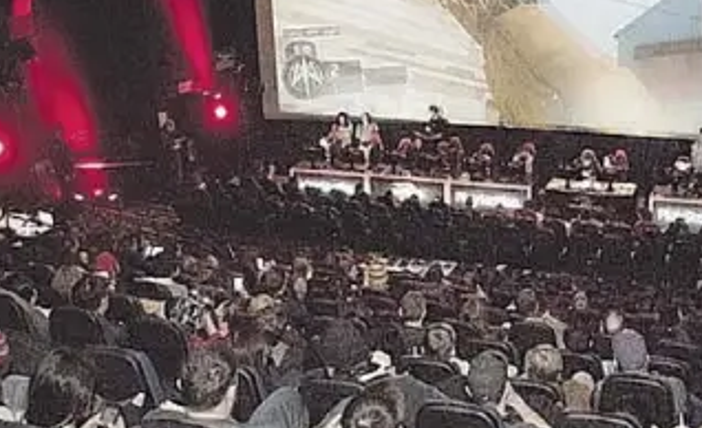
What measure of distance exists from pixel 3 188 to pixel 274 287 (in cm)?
675

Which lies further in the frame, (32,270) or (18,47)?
(18,47)

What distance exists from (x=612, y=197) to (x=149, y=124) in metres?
6.47

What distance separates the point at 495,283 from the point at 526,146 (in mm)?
3239

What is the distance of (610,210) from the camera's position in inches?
538

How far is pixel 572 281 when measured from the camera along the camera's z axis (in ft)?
40.7

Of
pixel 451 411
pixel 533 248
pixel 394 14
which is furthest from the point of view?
pixel 394 14

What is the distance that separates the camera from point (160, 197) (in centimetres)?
1609

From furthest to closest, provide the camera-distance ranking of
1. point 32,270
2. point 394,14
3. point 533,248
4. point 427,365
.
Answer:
point 394,14 → point 533,248 → point 32,270 → point 427,365

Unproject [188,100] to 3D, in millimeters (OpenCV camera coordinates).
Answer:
(-2162, -1528, 16507)

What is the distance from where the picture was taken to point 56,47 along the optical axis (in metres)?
16.2

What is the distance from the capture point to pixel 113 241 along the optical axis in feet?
40.1

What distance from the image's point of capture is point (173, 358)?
7346 millimetres

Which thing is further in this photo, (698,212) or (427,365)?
(698,212)

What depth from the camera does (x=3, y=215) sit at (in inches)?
547

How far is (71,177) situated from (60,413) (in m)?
11.1

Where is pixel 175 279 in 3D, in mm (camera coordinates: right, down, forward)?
(-1441, 542, 10145)

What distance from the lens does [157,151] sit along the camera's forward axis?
16394mm

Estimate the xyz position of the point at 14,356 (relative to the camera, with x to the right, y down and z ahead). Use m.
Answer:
(-1.76, 0.75, 6.53)

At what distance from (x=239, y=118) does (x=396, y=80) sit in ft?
8.43

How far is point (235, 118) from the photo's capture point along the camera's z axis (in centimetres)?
1681

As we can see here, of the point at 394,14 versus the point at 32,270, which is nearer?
the point at 32,270

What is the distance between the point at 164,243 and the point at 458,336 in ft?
21.0
